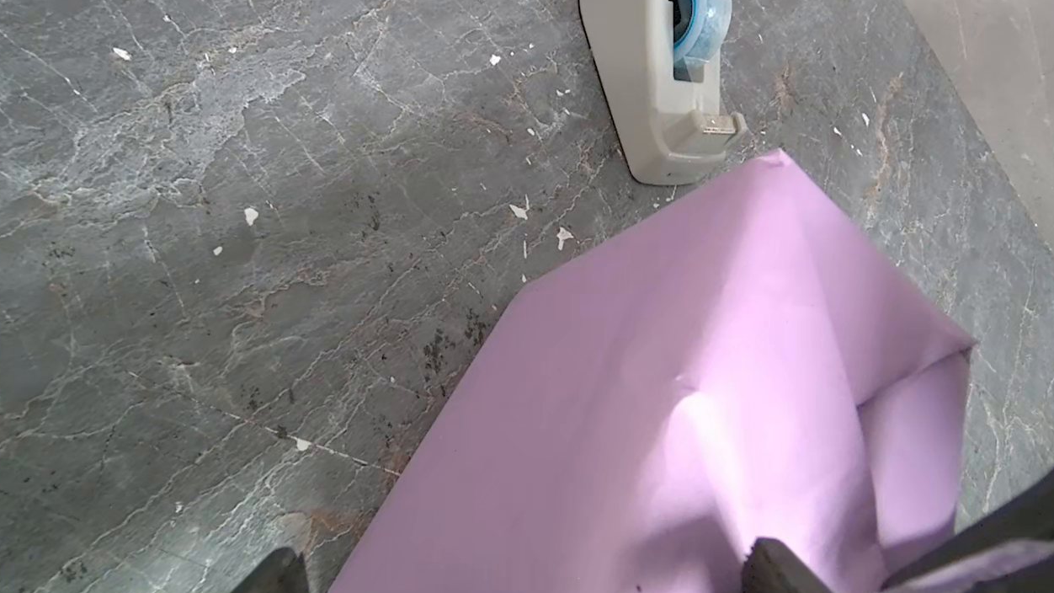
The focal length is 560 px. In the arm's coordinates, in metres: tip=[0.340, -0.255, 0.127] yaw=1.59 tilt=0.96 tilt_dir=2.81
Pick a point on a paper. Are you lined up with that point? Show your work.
Paper: pixel (593, 437)
Spot straight below the gripper: (520, 587)
Error right in the image ≈ 0.014 m
Error up in the image ≈ 0.023 m
Image right, in the arm's axes = (cos(yaw), sin(yaw)) = (cos(1.59), sin(1.59)) = (-0.019, 1.000)
Image up, in the arm's axes = (-sin(yaw), cos(yaw)) = (-1.000, -0.019)
Move = error right × image right + error up × image up = 0.014 × (-0.019, 1.000) + 0.023 × (-1.000, -0.019) = (-0.023, 0.014) m
Goal = tip + move = (0.340, -0.255) + (-0.023, 0.014) = (0.317, -0.241) m
Distance to move = √((-0.023)² + 0.014²) = 0.027 m
Lined up (within 0.02 m)? 0.027 ≥ 0.02, so no
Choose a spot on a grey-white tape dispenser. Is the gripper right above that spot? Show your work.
Grey-white tape dispenser: pixel (646, 61)
Spot straight below the gripper: (520, 587)
Error right in the image ≈ 0.108 m
Error up in the image ≈ 0.208 m
Image right, in the arm's axes = (cos(yaw), sin(yaw)) = (cos(1.59), sin(1.59)) = (-0.019, 1.000)
Image up, in the arm's axes = (-sin(yaw), cos(yaw)) = (-1.000, -0.019)
Move = error right × image right + error up × image up = 0.108 × (-0.019, 1.000) + 0.208 × (-1.000, -0.019) = (-0.210, 0.104) m
Goal = tip + move = (0.340, -0.255) + (-0.210, 0.104) = (0.130, -0.151) m
Distance to move = √((-0.210)² + 0.104²) = 0.234 m
Lined up (within 0.02 m)? 0.234 ≥ 0.02, so no
